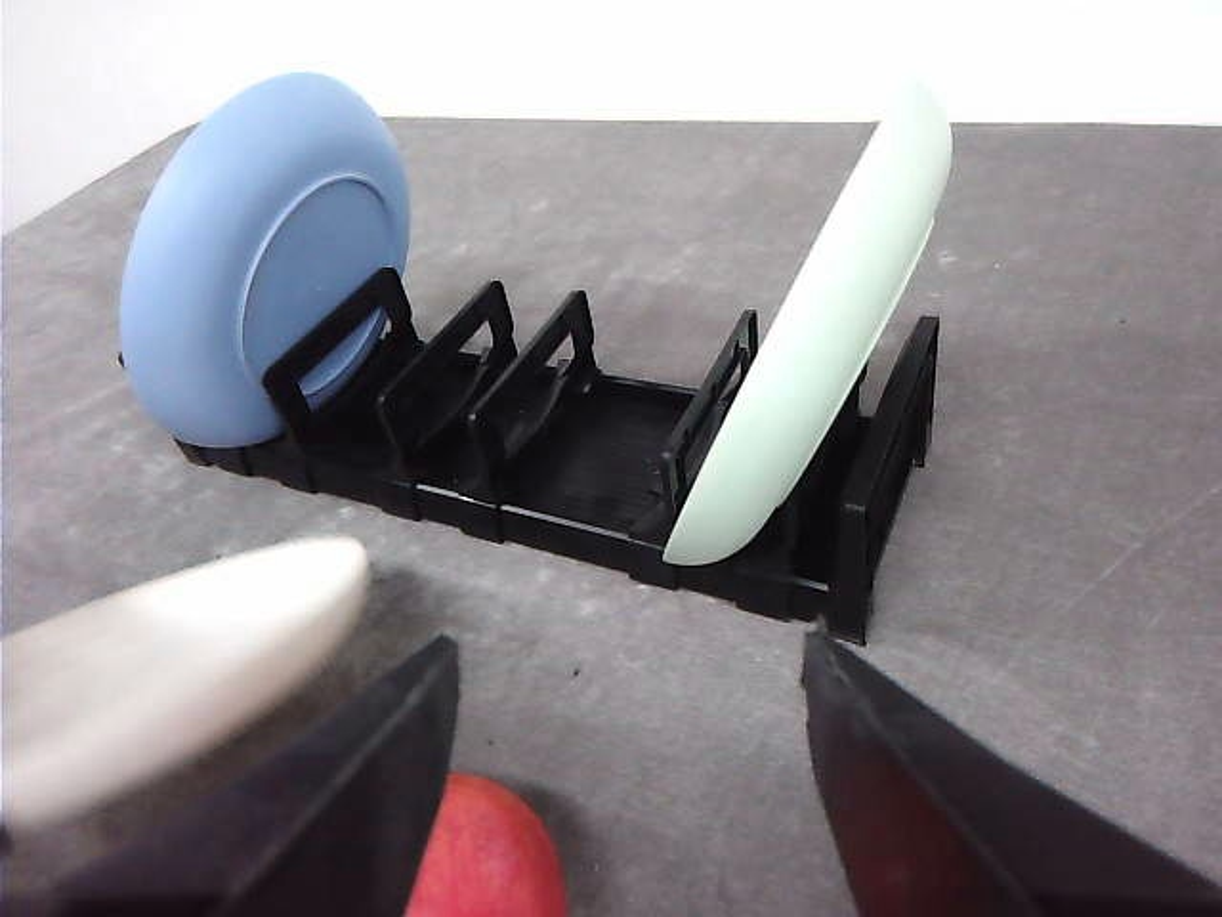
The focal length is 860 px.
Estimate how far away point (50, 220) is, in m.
0.840
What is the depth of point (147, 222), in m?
0.362
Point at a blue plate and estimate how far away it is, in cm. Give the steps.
Location: (270, 258)
Edge pixels: (144, 404), (367, 108)
Apparent span = sqrt((367 - 144)^2 + (404 - 108)^2) = 371 px
Real span: about 18.2 cm
Distance from the camera = focal length * real span / apparent span = 860 * 18.2 / 371 = 42.2 cm
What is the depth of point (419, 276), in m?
0.634
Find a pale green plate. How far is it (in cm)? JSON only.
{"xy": [821, 325], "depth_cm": 24.4}
